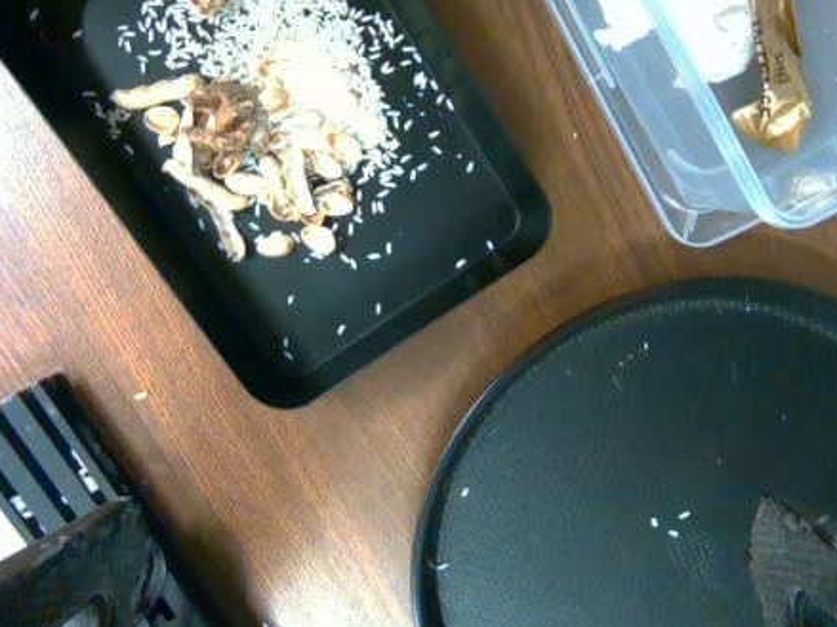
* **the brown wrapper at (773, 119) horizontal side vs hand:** Right.
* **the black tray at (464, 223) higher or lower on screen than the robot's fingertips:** Higher.
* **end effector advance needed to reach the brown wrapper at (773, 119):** 282 mm.
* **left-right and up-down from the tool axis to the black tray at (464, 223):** Right: 5 mm, then down: 40 mm.
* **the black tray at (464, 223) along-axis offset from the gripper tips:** 273 mm.
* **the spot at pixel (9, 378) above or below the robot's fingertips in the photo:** Above.
